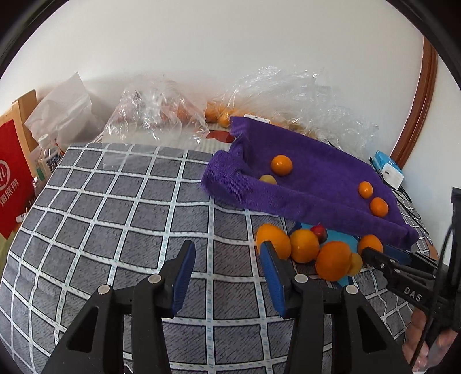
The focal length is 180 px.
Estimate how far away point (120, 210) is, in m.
0.17
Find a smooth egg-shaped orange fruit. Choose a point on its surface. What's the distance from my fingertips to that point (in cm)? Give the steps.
Where the fingertips would meet: at (227, 246), depth ≈ 13.1 cm
Smooth egg-shaped orange fruit: at (281, 164), depth ≈ 24.2 cm
Forward = object depth - fingertip depth = 24.2 - 13.1 = 11.1 cm
Right of the fingertips ≈ 7.6 cm
Down from the fingertips ≈ -8.5 cm
Total distance = sqrt(forward^2 + right^2 + down^2) = sqrt(11.1^2 + 7.6^2 + (-8.5)^2) = 15.9 cm
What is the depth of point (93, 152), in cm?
20.6
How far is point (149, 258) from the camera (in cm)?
13.8
